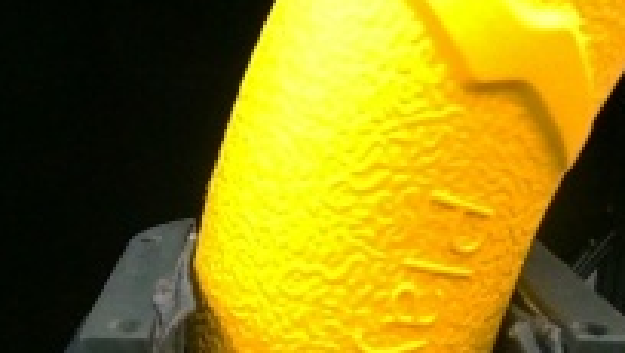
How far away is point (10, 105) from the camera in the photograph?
1023 millimetres

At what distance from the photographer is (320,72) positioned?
0.070 meters

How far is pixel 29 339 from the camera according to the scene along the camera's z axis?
1.191 metres

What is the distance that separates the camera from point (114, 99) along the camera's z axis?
107.0cm

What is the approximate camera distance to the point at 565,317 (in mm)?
76

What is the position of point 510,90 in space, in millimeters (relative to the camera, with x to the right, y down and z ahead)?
(19, -8, 67)

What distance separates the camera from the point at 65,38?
100.9cm

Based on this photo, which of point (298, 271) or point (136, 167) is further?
point (136, 167)

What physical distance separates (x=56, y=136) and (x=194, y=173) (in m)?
0.237

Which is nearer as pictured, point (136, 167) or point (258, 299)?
point (258, 299)

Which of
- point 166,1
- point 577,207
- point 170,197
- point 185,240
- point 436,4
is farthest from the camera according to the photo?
point 577,207

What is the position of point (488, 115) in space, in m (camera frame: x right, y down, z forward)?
(0.017, -0.006, 0.068)

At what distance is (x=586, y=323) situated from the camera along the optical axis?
0.247 ft

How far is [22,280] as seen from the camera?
114.3cm

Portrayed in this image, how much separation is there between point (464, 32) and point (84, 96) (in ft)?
3.490

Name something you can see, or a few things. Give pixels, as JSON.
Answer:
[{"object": "textured yellow ring", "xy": [393, 250]}]
